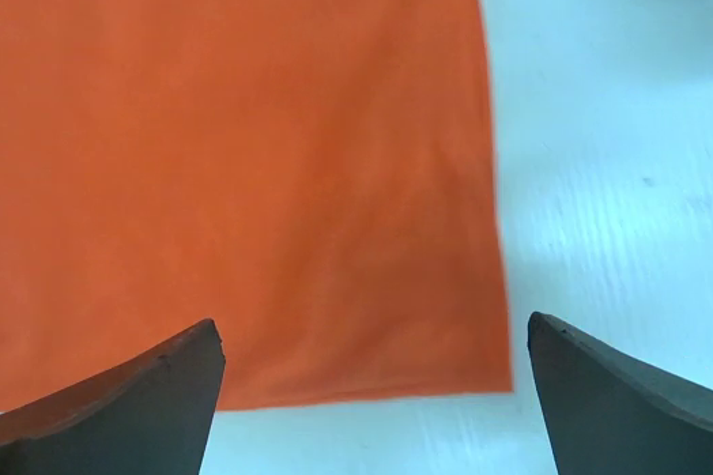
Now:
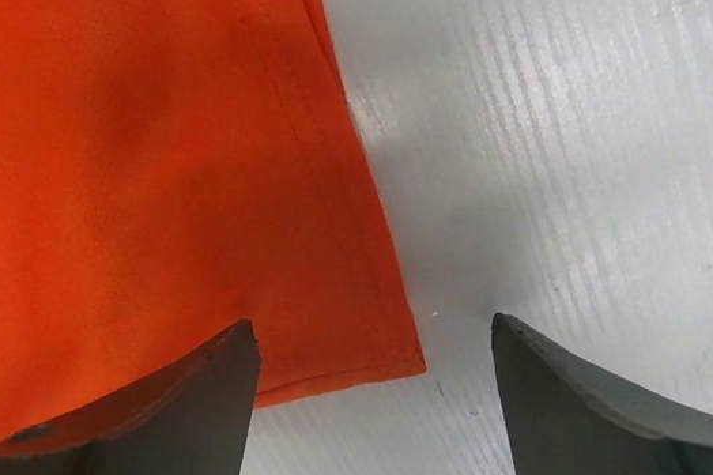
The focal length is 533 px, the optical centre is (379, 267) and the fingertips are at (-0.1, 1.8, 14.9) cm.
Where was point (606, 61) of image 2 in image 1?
[648, 229]
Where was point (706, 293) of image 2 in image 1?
[700, 375]
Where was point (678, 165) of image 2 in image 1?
[684, 294]
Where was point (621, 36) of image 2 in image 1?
[657, 217]
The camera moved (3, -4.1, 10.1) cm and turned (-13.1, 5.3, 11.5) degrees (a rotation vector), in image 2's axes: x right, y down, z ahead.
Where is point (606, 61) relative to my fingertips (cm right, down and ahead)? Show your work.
Match in image 1: (648, 229)
Lens distortion: small
Without the rotation = (648, 229) rotated by (13.1, -5.3, -11.5) degrees = (576, 57)
Disparity in x = 576 - 606 = -30 px
Pixels from centre = 576 - 379 = 197 px
Depth = (focal length * move right - pixels from centre * move ahead) / disparity = (533 * 3 - 197 * 10.1) / (-30) = (1599 - 1989.7) / (-30) = -390.7 / (-30) = 13.0 cm
Right of the camera = (x - centre x) * depth / focal length = (606 - 379) * 13.0 / 533 = 5.5 cm
Down from the camera = (y - centre y) * depth / focal length = (61 - 267) * 13.0 / 533 = -5.0 cm
From the fingertips = (right, down, depth) - fingertips = (5.5, -5.0, 13.0) - (-0.1, 1.8, 14.9) = (5.6, -6.8, -1.9) cm
If I closed now, would that point be between the fingertips? no
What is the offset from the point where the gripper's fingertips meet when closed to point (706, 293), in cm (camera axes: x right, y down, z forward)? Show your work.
Match in image 1: (700, 375)
Lens distortion: small
Without the rotation = (700, 375) rotated by (13.1, -5.3, -11.5) degrees = (637, 193)
Disparity in y = 193 - 293 = -100 px
Pixels from centre = 193 - 267 = -74 px
Depth = (focal length * move down - pixels from centre * move ahead) / disparity = (533 * (-4.1) - (-74) * 10.1) / (-100) = (-2185.3 - (-747.4)) / (-100) = -1437.9 / (-100) = 14.4 cm
Right of the camera = (x - centre x) * depth / focal length = (706 - 379) * 14.4 / 533 = 8.8 cm
Down from the camera = (y - centre y) * depth / focal length = (293 - 267) * 14.4 / 533 = 0.7 cm
From the fingertips = (right, down, depth) - fingertips = (8.8, 0.7, 14.4) - (-0.1, 1.8, 14.9) = (8.9, -1.1, -0.5) cm
If I closed now, would that point be between the fingertips? no
